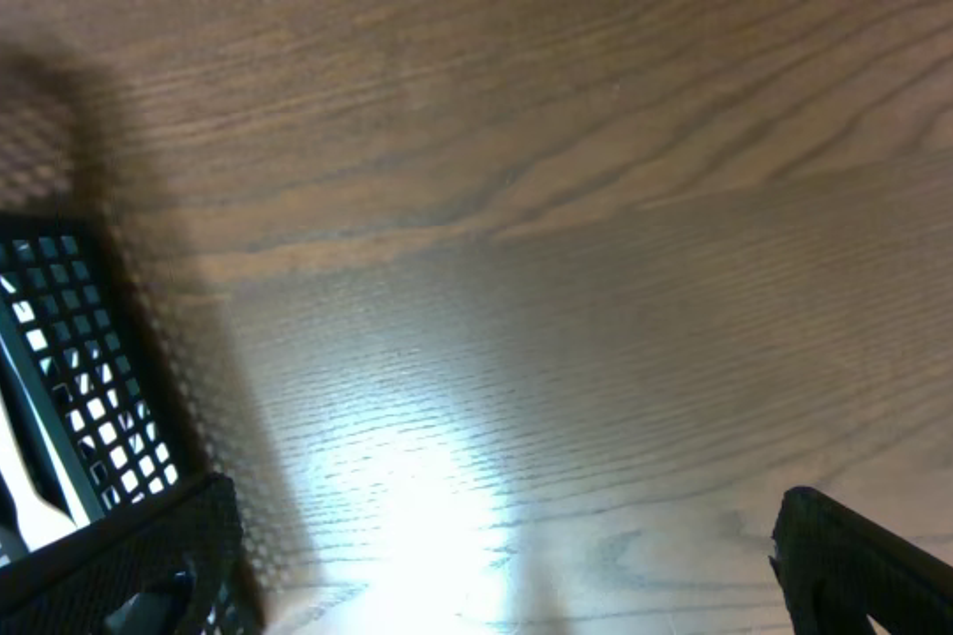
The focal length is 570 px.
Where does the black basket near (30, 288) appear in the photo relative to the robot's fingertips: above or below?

above

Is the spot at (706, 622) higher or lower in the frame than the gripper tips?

lower

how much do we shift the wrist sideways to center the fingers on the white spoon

left by 24.9cm

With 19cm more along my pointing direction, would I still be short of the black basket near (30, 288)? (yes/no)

no

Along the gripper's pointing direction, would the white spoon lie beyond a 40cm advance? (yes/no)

no

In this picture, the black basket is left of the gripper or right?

left

